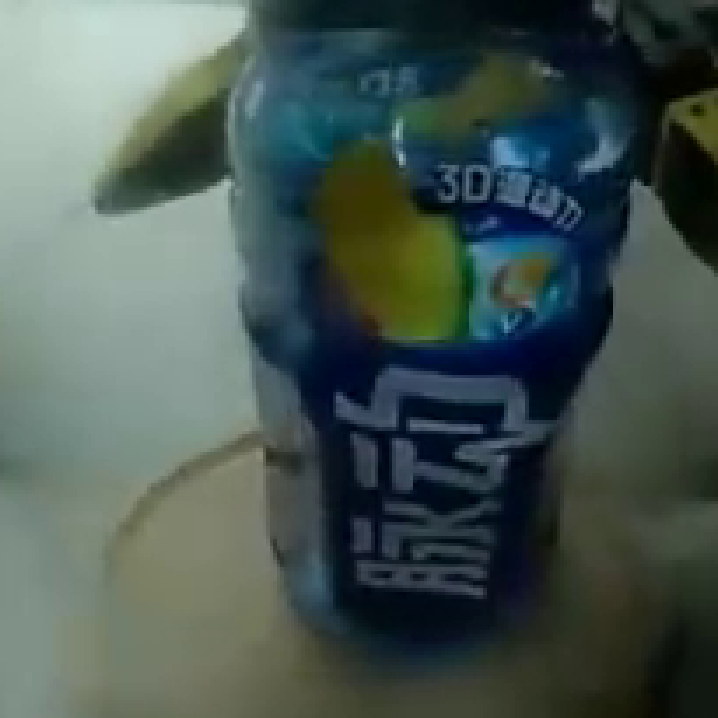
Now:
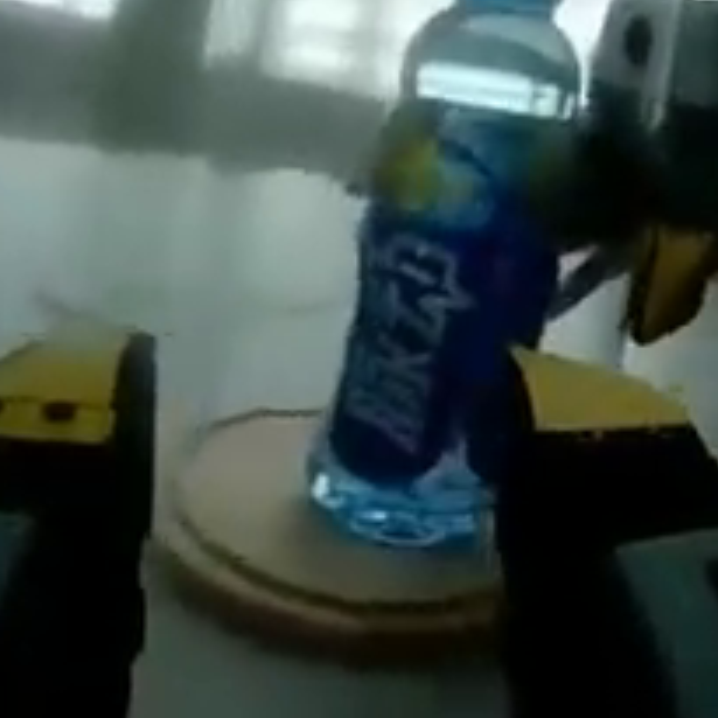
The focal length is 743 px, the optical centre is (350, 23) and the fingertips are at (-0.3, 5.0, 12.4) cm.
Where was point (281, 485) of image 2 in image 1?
[250, 613]
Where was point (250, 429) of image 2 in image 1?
[167, 516]
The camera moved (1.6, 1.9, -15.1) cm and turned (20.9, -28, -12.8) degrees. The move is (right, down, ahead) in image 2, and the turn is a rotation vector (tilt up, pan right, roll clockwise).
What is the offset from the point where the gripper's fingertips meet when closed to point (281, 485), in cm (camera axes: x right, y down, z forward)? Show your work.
Match in image 1: (250, 613)
Lens distortion: too large to triangulate
Estimated depth: about 23.5 cm
Right of the camera: about -2.5 cm
Down from the camera: about 17.0 cm
Offset = (right, down, depth) - fingertips = (-2.5, 17.0, 23.5) - (-0.3, 5.0, 12.4) = (-2.2, 12.0, 11.1) cm
Between the fingers? no
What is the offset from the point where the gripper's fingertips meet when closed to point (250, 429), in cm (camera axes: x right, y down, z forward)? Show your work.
Match in image 1: (167, 516)
Lens distortion: noticeable, but triangulation still works here
With the camera's turn undone = (167, 516) rotated by (-20.9, 28, 12.8) degrees = (359, 979)
Parallax in y = 979 - 429 = 550 px
Pixels from centre = 979 - 23 = 956 px
Depth = (focal length * move down - pixels from centre * move ahead) / parallax = (743 * 1.9 - 956 * (-15.1)) / 550 = (1411.7 - (-14435.6)) / 550 = 15847.3 / 550 = 28.8 cm
Right of the camera: about -4.4 cm
Down from the camera: about 17.8 cm
Offset = (right, down, depth) - fingertips = (-4.4, 17.8, 28.8) - (-0.3, 5.0, 12.4) = (-4.1, 12.8, 16.4) cm
Between the fingers? no
